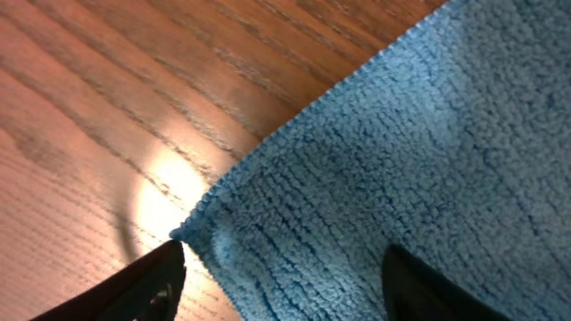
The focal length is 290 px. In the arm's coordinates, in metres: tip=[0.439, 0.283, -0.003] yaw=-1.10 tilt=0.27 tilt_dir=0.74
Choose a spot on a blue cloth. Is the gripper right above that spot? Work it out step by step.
Blue cloth: pixel (419, 161)
Going straight down, the gripper lands at: (283, 255)
Offset right in the image ~ 0.043 m
Offset up in the image ~ 0.034 m
Image right, in the arm's axes = (cos(yaw), sin(yaw)) = (cos(-1.10), sin(-1.10)) = (0.454, -0.891)
Image up, in the arm's axes = (-sin(yaw), cos(yaw)) = (0.891, 0.454)
Move = offset right * image right + offset up * image up = 0.043 * (0.454, -0.891) + 0.034 * (0.891, 0.454) = (0.050, -0.023) m
Goal = tip + move = (0.439, 0.283) + (0.050, -0.023) = (0.489, 0.260) m
Length of the move = sqrt(0.050**2 + (-0.023)**2) = 0.055 m
Lined up (within 0.02 m)? 0.055 >= 0.02, so no
